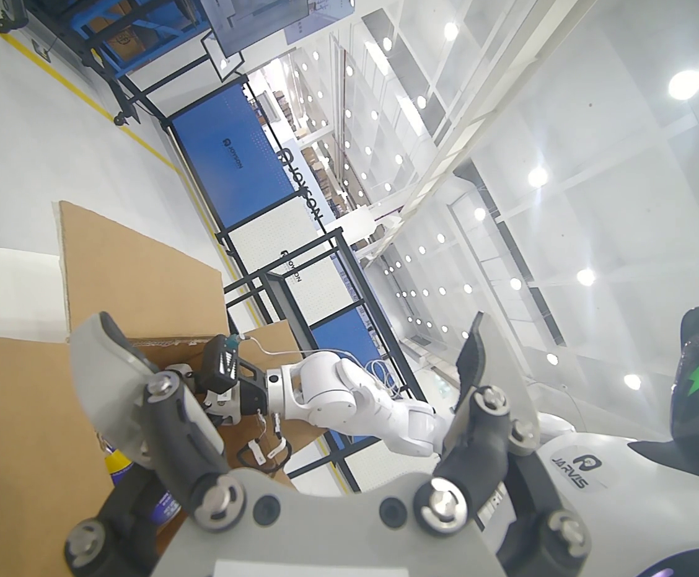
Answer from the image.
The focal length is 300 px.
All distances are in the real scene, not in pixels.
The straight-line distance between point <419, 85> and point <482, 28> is 139.4 centimeters.
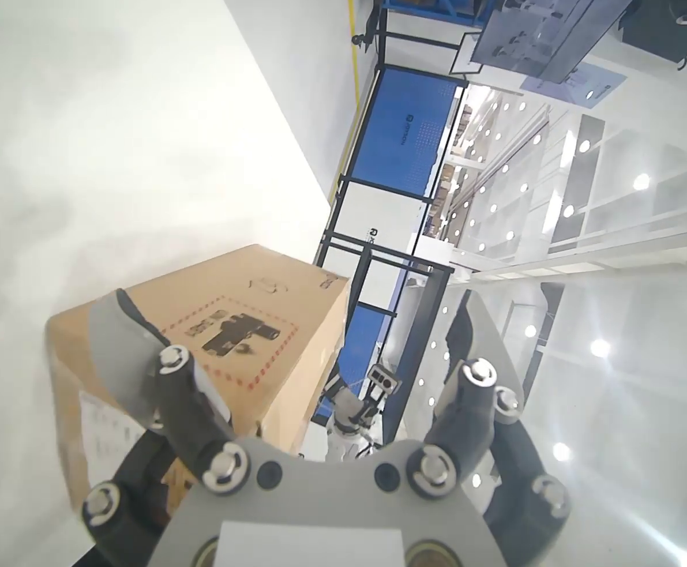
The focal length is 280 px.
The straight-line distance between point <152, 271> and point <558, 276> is 683.3 centimeters.
